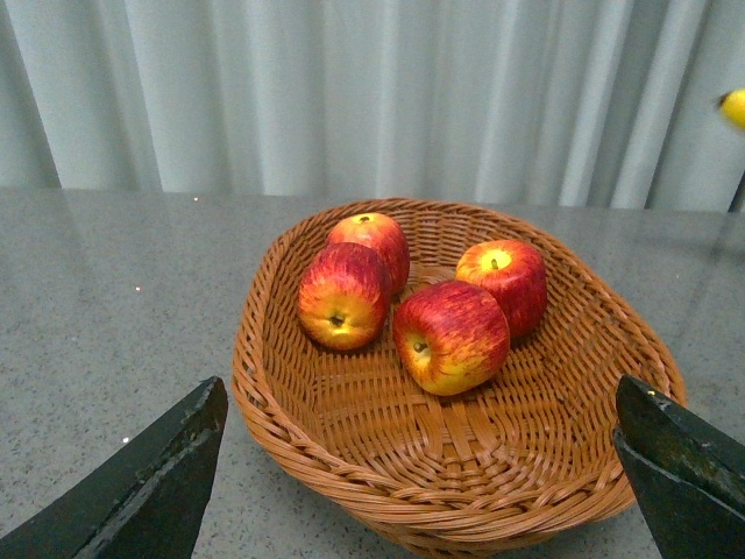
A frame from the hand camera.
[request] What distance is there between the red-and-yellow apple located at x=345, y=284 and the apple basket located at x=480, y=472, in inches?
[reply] 5.4
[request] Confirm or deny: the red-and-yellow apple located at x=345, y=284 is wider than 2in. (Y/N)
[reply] Y
